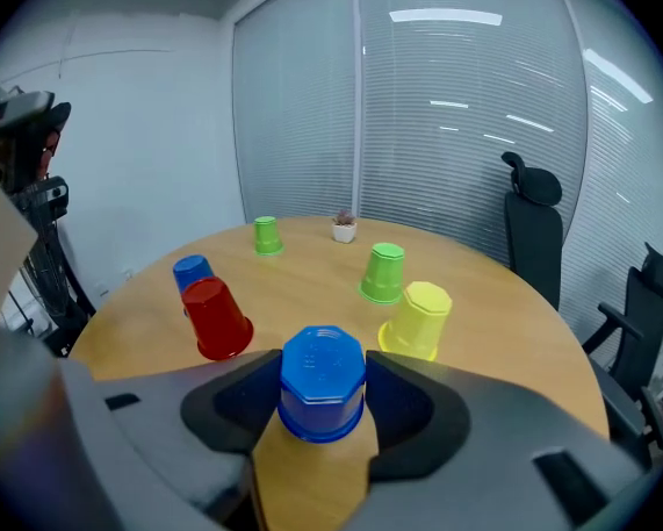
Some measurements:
Question: Give the pixel coordinates of a red cup.
Answer: 217,317

Question: is there an upturned blue cup here
Write 1 for yes and 0 for no.
Answer: 1

